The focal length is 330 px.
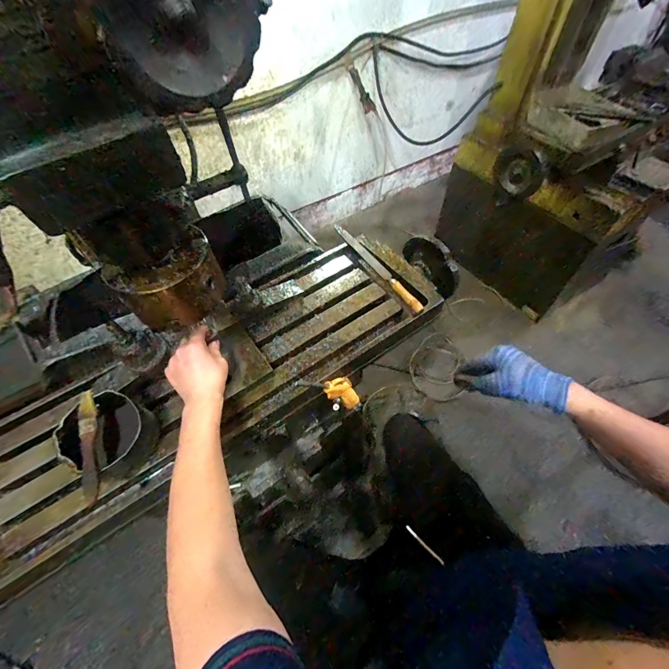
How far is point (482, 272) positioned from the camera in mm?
1955

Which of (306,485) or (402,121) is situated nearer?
(306,485)

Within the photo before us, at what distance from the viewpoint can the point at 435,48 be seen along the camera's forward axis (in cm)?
171.5

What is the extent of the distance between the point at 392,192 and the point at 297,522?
2202 mm

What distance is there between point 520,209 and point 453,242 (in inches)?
21.13

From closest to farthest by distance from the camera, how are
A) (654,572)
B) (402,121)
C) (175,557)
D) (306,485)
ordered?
(175,557)
(654,572)
(306,485)
(402,121)

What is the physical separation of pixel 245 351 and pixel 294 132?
1.471m

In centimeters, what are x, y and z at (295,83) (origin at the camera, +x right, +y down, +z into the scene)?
(-17.0, -110.0, 145.2)

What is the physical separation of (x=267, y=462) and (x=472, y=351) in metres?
1.883

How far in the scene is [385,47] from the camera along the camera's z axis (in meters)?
1.600

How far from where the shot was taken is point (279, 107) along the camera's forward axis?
1.489 meters

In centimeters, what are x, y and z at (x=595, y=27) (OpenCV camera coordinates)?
(86.9, -102.2, 110.3)

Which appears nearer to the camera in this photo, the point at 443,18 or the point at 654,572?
the point at 654,572

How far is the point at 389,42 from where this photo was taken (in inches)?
62.40

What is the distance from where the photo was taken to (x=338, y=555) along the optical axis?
586 millimetres

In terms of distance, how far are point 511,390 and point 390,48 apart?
1876mm

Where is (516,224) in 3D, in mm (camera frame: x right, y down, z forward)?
(860, -522, 1568)

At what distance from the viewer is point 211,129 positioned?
4.520 feet

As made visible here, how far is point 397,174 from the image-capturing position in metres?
2.224

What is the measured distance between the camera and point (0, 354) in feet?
3.945

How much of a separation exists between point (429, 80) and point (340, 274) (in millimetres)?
1825

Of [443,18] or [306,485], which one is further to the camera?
[443,18]

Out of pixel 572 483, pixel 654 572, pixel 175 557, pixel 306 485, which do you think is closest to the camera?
pixel 175 557
